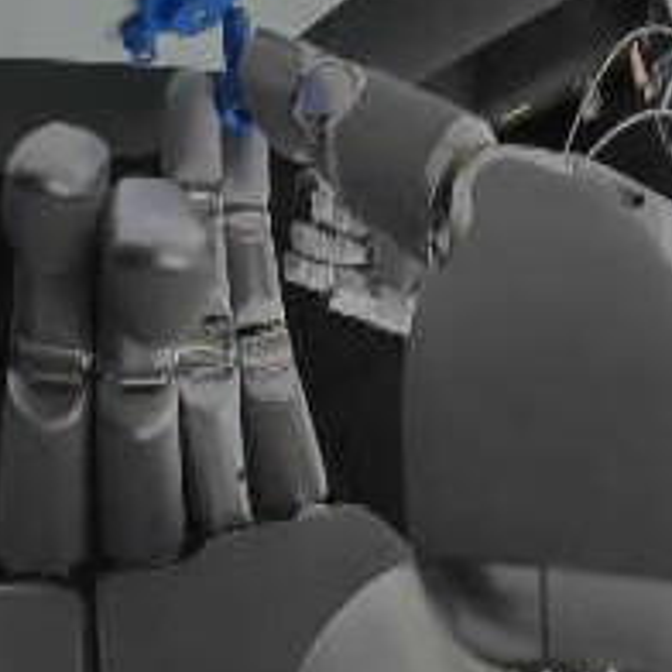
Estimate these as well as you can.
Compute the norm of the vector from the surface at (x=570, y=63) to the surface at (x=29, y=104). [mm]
1428 mm.
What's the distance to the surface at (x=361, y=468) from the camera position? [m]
1.268 m.
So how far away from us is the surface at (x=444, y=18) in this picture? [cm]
48.3 cm.
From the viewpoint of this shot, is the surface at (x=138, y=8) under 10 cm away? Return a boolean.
False
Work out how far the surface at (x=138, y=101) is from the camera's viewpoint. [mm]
355 mm.
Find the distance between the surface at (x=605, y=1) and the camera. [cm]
108.1 cm.
